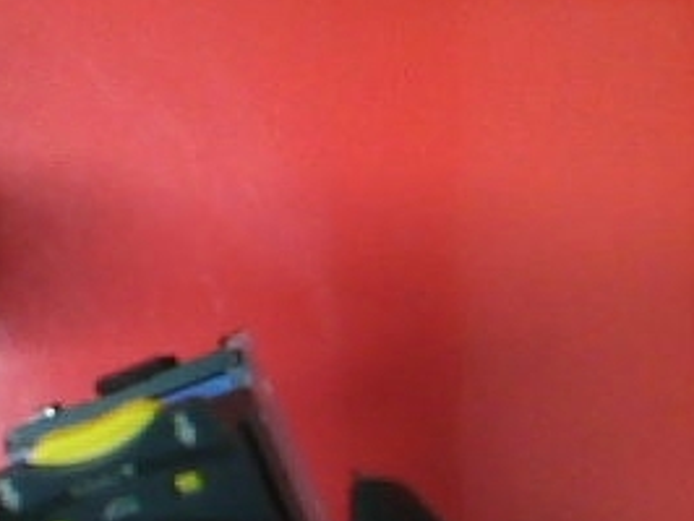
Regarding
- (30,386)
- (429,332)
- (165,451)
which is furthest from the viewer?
(429,332)

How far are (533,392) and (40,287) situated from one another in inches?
4.22

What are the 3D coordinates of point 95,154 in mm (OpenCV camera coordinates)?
(-53, -23, 269)

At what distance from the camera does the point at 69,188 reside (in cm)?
26.7

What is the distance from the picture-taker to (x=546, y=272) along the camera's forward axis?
0.945 ft

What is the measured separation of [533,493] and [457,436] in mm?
20

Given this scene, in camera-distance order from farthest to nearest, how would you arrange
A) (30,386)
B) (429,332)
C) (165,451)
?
(429,332)
(30,386)
(165,451)

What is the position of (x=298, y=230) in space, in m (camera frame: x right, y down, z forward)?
(-0.010, -0.006, 0.277)

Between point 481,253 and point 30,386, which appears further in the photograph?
point 481,253

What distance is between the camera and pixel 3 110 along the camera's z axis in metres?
0.265

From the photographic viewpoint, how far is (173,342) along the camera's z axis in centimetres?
26.8

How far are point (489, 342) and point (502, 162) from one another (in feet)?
0.129

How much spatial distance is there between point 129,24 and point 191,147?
3.0 cm

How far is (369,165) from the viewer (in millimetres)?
282

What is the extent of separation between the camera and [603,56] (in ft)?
0.969

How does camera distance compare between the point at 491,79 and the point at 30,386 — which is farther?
the point at 491,79

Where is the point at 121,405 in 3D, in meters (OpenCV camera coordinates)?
(-0.022, 0.014, 0.123)

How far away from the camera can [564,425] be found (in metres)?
0.285

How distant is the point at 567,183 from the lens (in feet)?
0.955

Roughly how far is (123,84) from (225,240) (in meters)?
0.040

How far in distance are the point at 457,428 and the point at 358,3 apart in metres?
0.094

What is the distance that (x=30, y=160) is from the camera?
0.871ft
